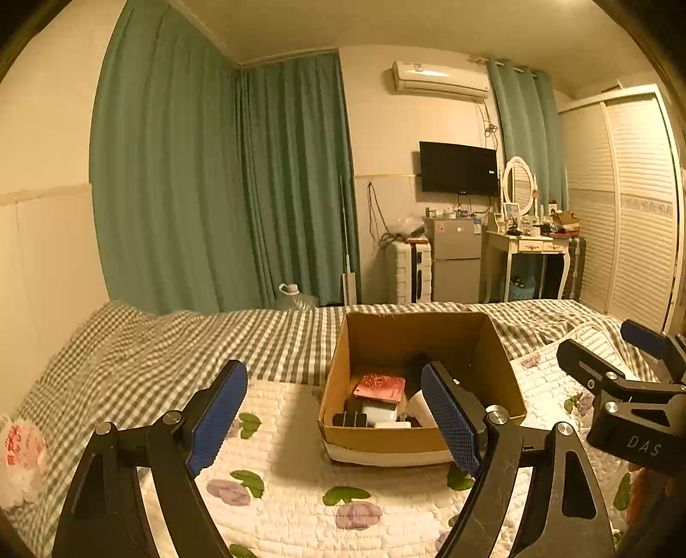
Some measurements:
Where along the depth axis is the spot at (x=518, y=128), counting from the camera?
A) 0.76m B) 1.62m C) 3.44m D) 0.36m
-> B)
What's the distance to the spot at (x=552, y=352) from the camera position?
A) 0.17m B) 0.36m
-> B)
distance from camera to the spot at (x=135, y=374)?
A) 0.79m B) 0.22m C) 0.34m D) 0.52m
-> C)
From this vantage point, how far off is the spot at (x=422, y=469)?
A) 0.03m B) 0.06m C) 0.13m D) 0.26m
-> D)
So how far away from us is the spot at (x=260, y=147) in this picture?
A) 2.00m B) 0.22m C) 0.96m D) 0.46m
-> A)
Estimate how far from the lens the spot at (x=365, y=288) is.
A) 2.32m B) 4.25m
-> A)
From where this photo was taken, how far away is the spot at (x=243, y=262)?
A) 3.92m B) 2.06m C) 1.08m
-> B)
